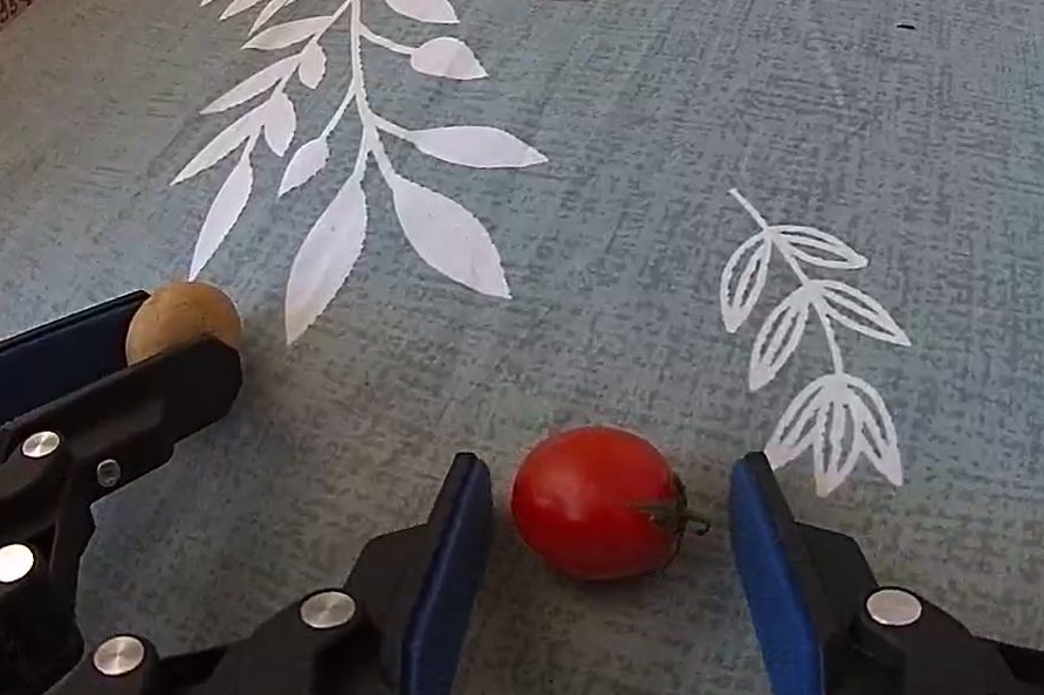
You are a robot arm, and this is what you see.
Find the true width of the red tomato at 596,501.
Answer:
About 2.7 cm.
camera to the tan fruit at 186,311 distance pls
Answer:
About 13.1 cm.
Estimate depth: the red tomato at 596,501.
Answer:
About 10.6 cm.
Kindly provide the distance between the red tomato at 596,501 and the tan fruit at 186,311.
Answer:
About 9.3 cm.
